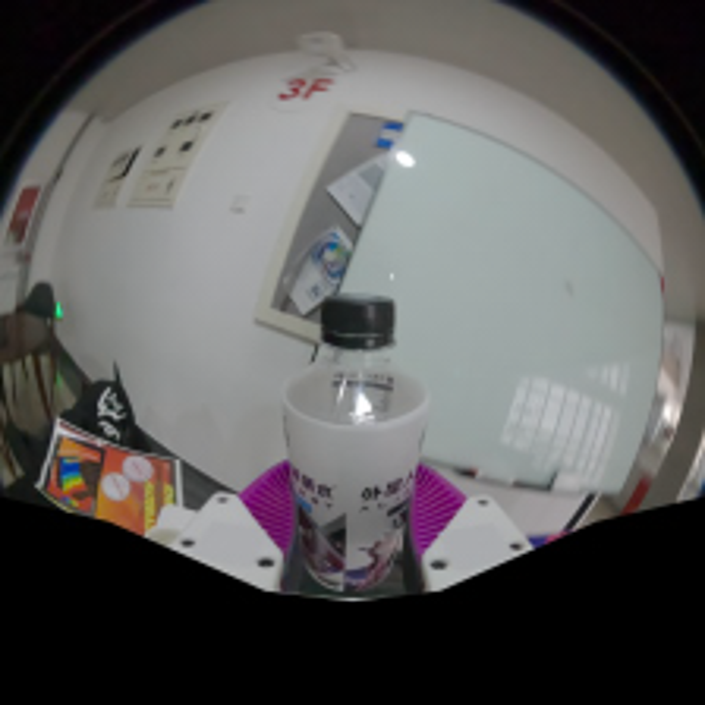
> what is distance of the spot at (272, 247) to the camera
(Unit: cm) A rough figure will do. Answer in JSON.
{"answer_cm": 101}
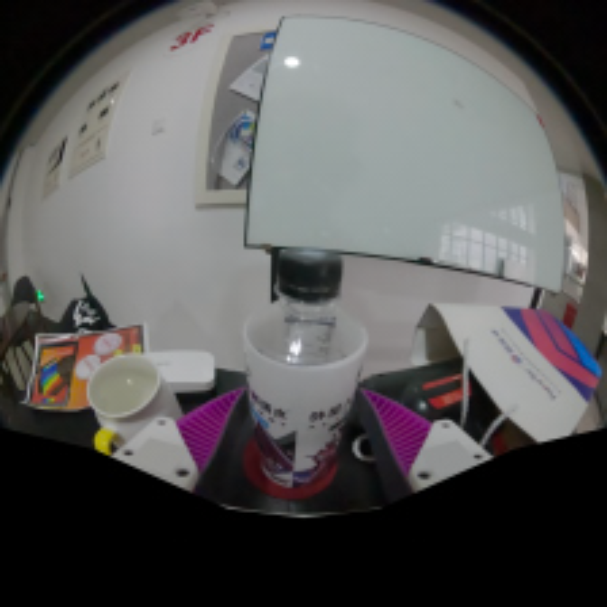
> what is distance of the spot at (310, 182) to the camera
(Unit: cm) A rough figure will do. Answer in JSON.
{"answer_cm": 47}
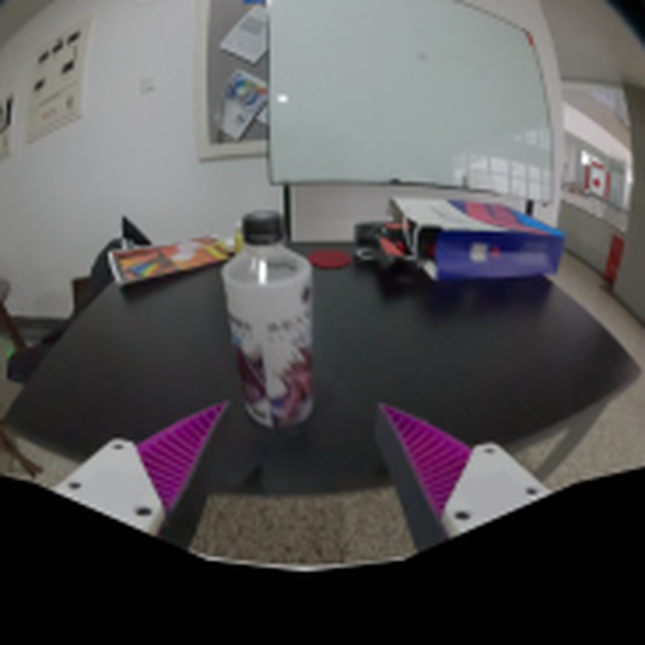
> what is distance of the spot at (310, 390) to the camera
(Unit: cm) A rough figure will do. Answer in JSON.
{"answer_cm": 28}
